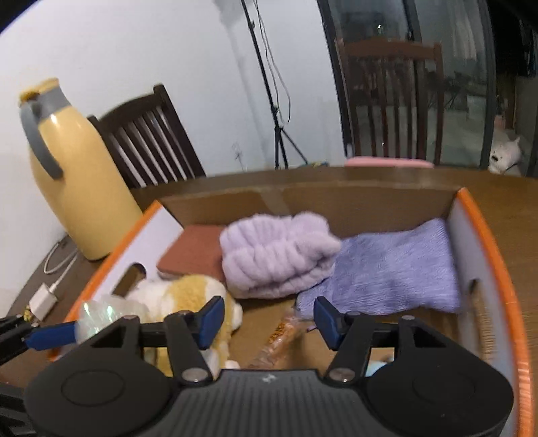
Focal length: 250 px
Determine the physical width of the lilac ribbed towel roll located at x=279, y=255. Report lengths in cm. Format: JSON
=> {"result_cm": 9.6}
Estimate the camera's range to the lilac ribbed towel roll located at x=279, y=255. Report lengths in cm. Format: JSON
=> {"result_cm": 19.7}
